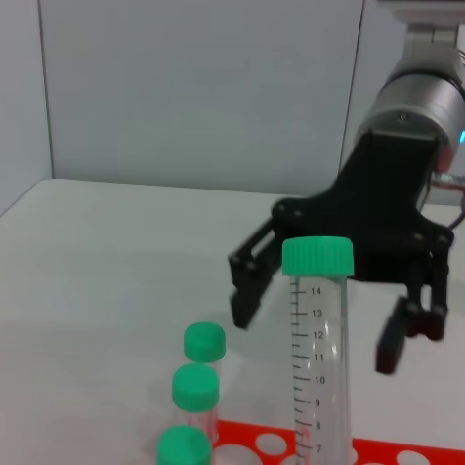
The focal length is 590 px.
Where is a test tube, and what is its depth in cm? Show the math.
Position in the image: (194, 381)
Edges: (174, 402), (217, 402)
Size in pixels = 217 - 174 = 43 px
Actual size ≈ 1.9 cm
Distance = focal length · actual size / size in pixels = 590 · 1.9 / 43 = 26.1 cm
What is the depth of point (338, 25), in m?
0.682
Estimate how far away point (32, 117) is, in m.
0.738
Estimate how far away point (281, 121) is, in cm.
73.8
